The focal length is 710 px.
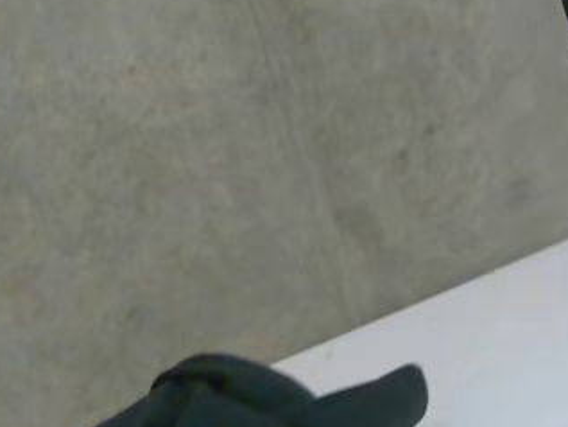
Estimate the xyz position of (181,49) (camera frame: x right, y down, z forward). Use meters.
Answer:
(-0.096, -0.155, 0.649)

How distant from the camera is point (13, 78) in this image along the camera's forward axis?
61.4 cm

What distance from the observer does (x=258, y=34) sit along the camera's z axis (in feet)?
2.18

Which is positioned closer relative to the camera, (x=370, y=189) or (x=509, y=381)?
(x=509, y=381)

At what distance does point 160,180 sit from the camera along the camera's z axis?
0.66 metres

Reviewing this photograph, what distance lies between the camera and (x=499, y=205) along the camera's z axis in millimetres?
760

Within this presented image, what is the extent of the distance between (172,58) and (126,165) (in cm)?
11.0

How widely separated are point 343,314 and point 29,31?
0.41m

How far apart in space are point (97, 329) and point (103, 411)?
79 millimetres

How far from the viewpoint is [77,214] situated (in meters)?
0.65

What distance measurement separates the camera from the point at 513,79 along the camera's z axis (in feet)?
2.44

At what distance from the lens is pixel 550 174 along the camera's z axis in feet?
2.53

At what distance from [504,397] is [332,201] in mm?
254

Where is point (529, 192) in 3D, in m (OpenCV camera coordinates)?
(0.265, -0.023, 0.767)

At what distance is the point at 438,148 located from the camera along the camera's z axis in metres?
0.73

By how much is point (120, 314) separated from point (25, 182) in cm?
15.3

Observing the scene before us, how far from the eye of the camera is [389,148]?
718mm

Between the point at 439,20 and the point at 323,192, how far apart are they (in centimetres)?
21.4

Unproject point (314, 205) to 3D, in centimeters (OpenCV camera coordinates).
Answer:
(3.0, -0.9, 70.7)
